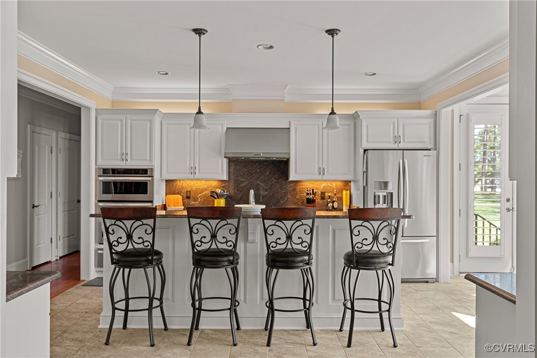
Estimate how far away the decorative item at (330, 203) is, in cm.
635.0
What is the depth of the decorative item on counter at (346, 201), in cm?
624.2
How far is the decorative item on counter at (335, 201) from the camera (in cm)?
638.0
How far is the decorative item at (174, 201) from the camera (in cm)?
631.8
